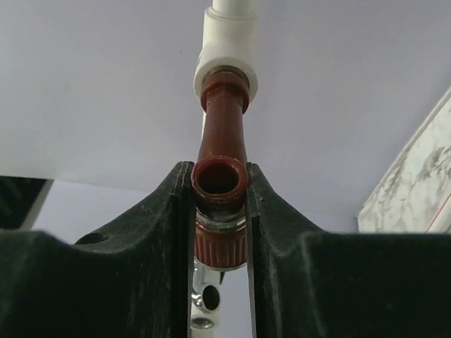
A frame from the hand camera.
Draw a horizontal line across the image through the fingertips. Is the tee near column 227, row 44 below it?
No
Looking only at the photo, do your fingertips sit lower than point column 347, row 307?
No
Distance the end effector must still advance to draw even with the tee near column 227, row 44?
About 86 millimetres
